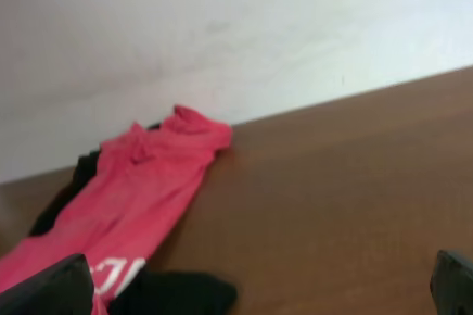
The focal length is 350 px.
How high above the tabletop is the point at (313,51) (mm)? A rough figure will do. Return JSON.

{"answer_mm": 93}

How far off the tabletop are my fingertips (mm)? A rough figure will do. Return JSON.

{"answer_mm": 178}

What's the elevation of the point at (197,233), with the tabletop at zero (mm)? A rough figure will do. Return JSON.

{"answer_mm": 0}

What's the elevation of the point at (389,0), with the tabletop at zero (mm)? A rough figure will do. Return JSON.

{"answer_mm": 143}

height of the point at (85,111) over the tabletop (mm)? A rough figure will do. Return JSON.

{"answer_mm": 92}

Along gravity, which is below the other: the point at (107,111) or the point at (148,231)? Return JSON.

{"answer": "point at (148,231)"}

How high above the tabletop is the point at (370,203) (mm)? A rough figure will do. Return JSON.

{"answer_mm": 0}

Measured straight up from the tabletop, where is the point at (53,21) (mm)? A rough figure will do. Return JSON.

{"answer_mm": 243}

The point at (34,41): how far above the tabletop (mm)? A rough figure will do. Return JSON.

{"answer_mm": 225}

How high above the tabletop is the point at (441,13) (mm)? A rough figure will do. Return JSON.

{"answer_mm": 102}

